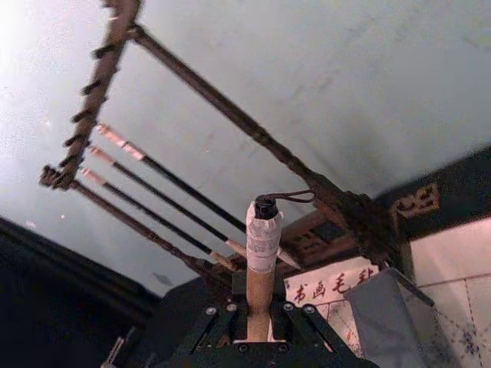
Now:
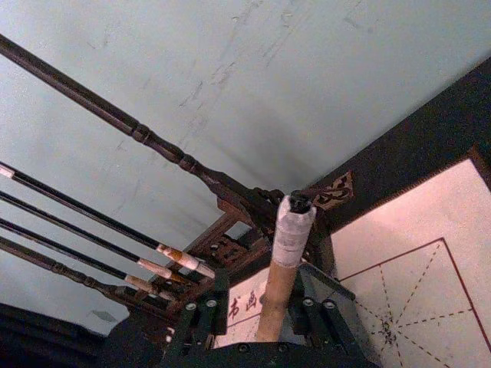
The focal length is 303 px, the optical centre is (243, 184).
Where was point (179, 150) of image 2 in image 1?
[289, 152]
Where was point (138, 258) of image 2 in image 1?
[226, 239]
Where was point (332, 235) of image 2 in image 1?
[412, 243]
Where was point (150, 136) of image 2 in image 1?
[268, 139]
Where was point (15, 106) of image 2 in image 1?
[130, 92]
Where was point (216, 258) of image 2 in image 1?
[296, 248]
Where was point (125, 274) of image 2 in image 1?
[210, 250]
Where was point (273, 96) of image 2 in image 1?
[370, 104]
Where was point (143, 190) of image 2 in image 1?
[224, 175]
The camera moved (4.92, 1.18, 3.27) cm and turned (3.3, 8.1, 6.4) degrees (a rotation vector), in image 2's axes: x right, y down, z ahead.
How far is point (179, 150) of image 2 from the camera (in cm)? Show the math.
Same point in image 1: (289, 152)
Lens distortion: small
Without the rotation = (289, 152) rotated by (-3.3, -8.1, -6.4) degrees = (243, 167)
Parallax in x = 243 - 179 = 64 px
Pixels from centre = 243 - 243 = 0 px
Depth = (focal length * move right - pixels from centre * move ahead) / parallax = (303 * 4.92 - 0 * 3.27) / 64 = (1490.76 - 0) / 64 = 1490.76 / 64 = 23.3 cm
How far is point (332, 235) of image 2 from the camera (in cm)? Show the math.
Same point in image 1: (412, 243)
Lens distortion: small
Without the rotation = (412, 243) rotated by (-3.3, -8.1, -6.4) degrees = (367, 241)
Parallax in x = 367 - 332 = 35 px
Pixels from centre = 367 - 243 = 124 px
Depth = (focal length * move right - pixels from centre * move ahead) / parallax = (303 * 4.92 - 124 * 3.27) / 35 = (1490.76 - 405.48) / 35 = 1085.28 / 35 = 31.0 cm
